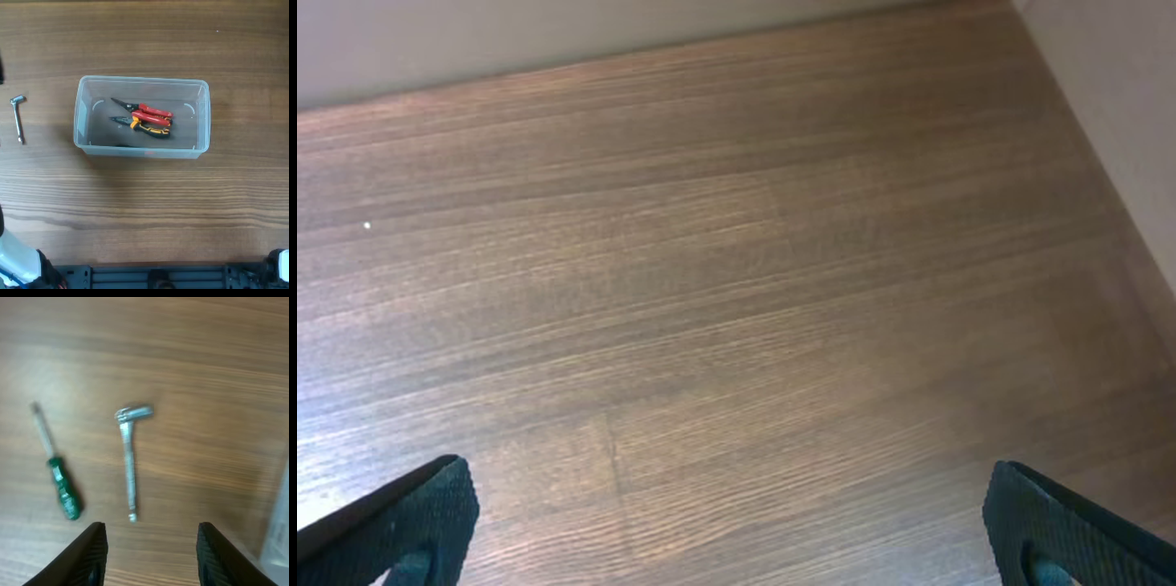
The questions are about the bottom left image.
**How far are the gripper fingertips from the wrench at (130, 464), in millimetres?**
209 millimeters

